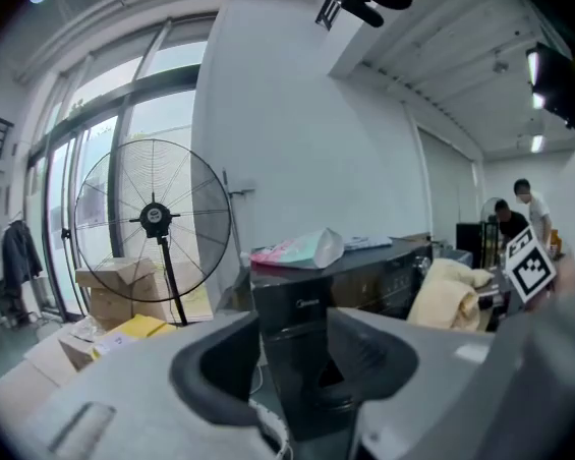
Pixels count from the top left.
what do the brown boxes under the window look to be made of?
They look like cardboard.

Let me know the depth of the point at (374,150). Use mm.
1231

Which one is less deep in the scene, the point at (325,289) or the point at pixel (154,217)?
point at (325,289)

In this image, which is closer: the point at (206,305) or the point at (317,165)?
point at (317,165)

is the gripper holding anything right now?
No, it looks empty.

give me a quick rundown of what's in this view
It's a bright indoor workspace with white walls and tall windows on the left, where a big black fan stands near some boxes. A black cabinet or appliance marked Midea sits in the middle with a colourful bag on top. On the right there are two people in the background, a cream cloth and a black and white marker.

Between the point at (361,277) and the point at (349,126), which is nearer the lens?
point at (361,277)

